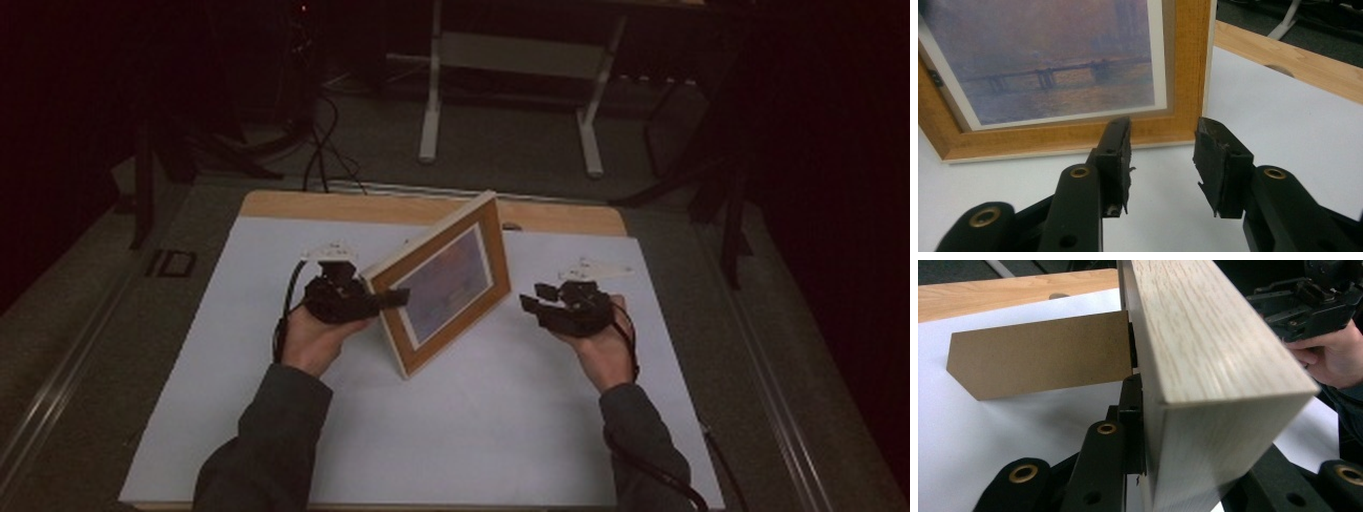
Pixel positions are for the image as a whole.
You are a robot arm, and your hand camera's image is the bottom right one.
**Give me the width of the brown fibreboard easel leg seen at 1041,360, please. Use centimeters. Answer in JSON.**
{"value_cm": 5.6}

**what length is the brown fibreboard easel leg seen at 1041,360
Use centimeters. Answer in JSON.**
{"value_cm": 15.8}

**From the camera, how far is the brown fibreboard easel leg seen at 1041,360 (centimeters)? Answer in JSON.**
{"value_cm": 18.6}

